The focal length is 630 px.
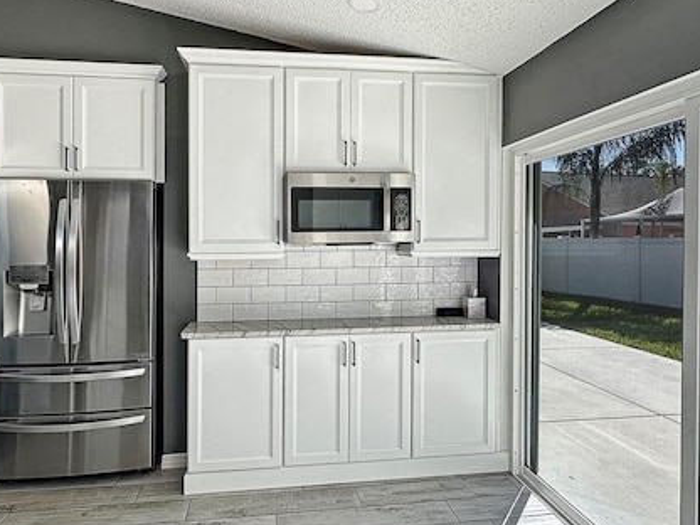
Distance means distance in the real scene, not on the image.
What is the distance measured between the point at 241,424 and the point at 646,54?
103 inches

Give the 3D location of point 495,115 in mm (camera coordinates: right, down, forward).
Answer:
(876, -881, 3928)

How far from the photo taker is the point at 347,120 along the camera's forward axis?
3741 millimetres

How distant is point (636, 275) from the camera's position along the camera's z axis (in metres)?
2.77

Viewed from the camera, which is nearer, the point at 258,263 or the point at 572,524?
the point at 572,524

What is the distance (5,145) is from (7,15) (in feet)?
2.84

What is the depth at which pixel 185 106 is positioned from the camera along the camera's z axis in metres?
3.98

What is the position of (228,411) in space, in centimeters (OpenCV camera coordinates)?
(-69, 84, 346)

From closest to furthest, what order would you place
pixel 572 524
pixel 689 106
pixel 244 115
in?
pixel 689 106 → pixel 572 524 → pixel 244 115

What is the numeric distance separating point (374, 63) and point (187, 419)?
2.34 meters

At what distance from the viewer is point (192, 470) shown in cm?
342

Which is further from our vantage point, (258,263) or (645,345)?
(258,263)

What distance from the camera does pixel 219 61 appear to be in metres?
3.60

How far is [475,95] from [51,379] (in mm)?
2994

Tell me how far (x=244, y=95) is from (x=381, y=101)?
0.79 meters

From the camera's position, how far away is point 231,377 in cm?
346

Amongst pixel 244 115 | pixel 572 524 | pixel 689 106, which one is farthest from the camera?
pixel 244 115

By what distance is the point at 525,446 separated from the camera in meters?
3.81

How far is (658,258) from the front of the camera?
2.61m

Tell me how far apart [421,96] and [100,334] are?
2.34 m

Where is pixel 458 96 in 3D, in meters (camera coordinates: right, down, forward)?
(0.64, -0.98, 3.89)

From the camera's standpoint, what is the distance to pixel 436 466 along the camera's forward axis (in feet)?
12.2

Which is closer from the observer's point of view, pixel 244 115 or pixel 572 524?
pixel 572 524
